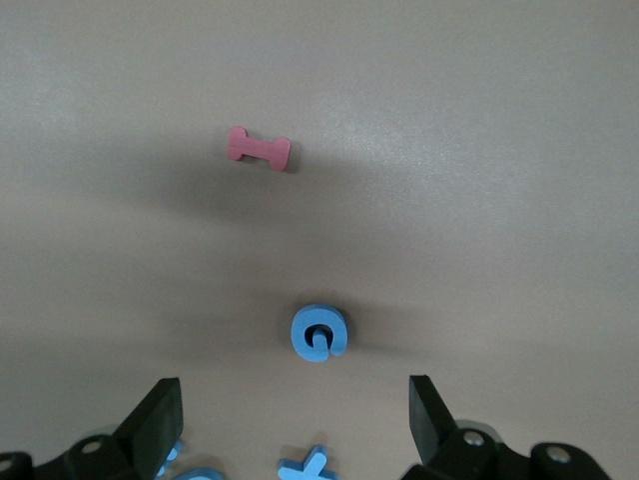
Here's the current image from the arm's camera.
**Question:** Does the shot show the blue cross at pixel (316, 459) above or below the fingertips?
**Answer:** In the shot, the blue cross at pixel (316, 459) is below the fingertips.

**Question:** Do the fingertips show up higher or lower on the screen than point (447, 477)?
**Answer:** In the picture, the fingertips appear higher than point (447, 477).

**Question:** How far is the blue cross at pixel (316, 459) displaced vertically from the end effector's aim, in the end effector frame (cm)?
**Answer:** Moving 8 cm down aligns it.

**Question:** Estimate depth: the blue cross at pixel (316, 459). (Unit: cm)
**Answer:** The camera is 23 cm from the blue cross at pixel (316, 459).

